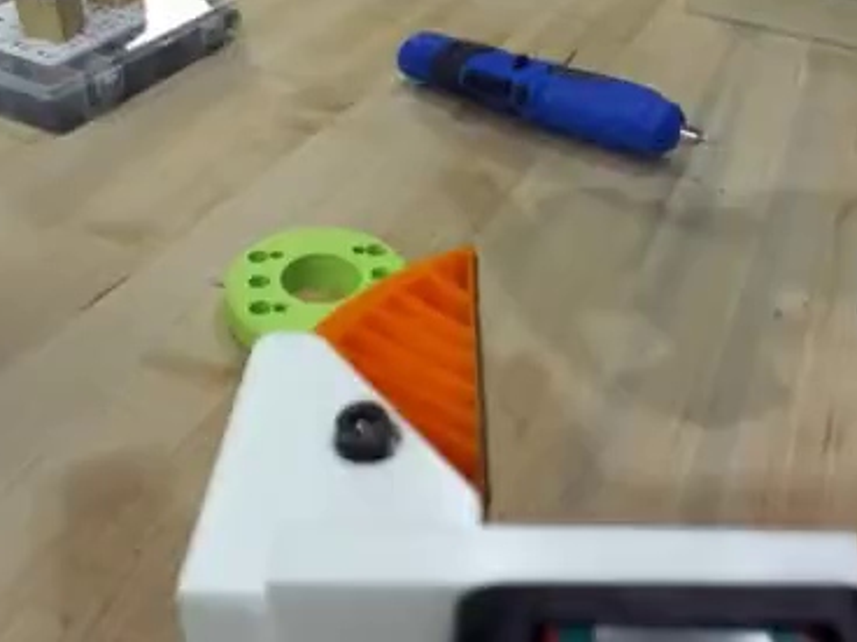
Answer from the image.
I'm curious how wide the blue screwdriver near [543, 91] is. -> 0.044 m.
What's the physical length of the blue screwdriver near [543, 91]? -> 0.221 m.
